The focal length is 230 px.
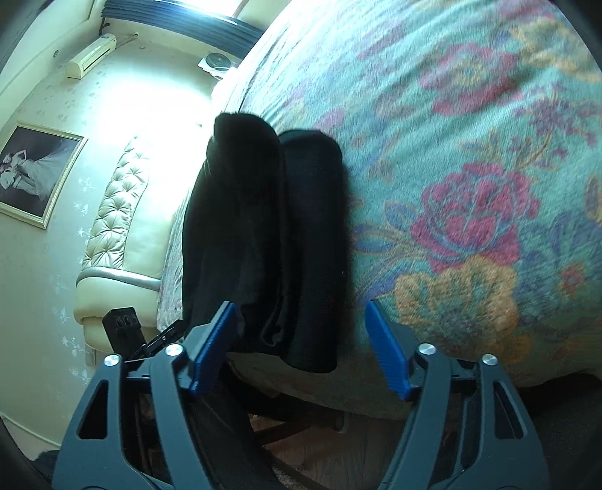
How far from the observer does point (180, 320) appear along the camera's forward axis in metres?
0.277

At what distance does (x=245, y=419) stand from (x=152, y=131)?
1.921 meters

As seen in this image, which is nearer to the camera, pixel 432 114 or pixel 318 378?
pixel 432 114

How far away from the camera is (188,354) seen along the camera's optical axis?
0.248ft

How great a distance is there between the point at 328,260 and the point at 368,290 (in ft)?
0.097

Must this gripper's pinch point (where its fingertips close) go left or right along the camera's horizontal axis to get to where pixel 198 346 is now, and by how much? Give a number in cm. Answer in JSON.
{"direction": "left", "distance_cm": 4.3}

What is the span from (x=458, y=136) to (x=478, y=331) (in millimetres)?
102

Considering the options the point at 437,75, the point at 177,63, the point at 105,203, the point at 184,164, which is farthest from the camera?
the point at 177,63

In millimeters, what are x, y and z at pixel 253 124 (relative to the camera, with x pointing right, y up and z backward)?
(-30, 74, -129)

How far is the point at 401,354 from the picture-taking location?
71 millimetres

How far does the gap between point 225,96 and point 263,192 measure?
4.265 ft

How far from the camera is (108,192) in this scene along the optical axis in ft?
3.714

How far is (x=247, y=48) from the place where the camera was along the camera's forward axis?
6.971 ft

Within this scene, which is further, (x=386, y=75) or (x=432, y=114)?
(x=386, y=75)

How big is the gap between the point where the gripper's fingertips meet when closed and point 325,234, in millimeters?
45

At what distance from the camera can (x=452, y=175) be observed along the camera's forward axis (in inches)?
3.94

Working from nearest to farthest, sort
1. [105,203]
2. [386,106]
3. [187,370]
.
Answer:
1. [187,370]
2. [386,106]
3. [105,203]

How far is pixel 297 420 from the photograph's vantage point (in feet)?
1.598

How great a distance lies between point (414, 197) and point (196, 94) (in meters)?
2.411

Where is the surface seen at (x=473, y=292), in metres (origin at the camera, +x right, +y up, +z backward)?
(0.077, -0.022, -0.081)

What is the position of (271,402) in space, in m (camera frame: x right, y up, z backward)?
(-0.074, -0.382, -0.462)

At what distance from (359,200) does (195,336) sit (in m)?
0.130

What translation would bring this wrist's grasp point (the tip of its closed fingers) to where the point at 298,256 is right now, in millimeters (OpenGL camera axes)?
(-3, 29, -9)

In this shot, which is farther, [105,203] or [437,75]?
[105,203]

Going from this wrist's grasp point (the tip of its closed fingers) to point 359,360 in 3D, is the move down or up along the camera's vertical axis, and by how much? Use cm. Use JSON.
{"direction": "down", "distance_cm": 3.6}

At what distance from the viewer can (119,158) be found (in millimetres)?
1304

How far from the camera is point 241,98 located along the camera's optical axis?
2.109 feet
